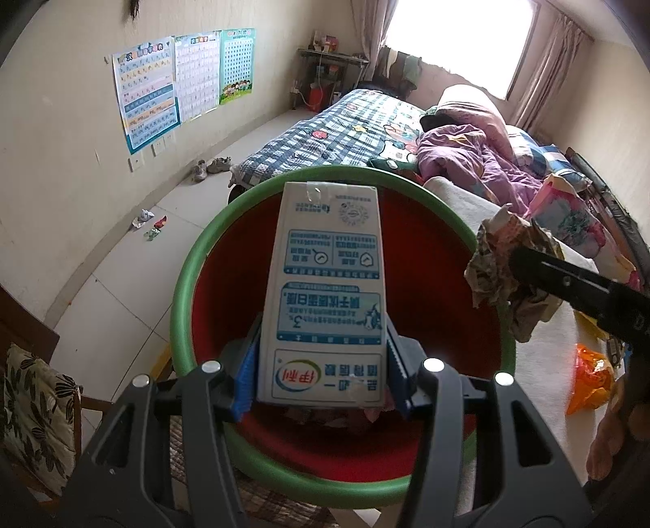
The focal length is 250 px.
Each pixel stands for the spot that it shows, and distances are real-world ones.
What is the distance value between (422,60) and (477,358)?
2.913 m

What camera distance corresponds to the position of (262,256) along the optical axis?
0.214 metres

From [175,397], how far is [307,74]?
118.21 inches

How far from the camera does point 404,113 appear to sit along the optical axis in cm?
159.3

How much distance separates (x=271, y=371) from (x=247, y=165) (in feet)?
2.717

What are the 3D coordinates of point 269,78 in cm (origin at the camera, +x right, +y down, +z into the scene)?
(-47.9, -156.6, 178.4)

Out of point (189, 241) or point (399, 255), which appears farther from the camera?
point (189, 241)

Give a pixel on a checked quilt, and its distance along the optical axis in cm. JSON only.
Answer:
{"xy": [345, 126], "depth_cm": 119.0}

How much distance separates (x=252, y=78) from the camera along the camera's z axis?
159.4cm

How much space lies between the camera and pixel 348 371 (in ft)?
0.283

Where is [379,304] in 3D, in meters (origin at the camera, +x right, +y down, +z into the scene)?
(0.023, 0.020, 0.099)

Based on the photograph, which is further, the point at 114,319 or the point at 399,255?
the point at 114,319

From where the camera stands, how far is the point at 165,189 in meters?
1.332

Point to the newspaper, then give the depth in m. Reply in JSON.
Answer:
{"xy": [500, 268], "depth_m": 0.119}

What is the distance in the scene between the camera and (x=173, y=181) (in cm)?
137.1

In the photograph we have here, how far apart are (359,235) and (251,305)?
139mm

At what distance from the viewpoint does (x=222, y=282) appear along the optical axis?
0.176m

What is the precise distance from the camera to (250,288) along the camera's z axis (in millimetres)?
211
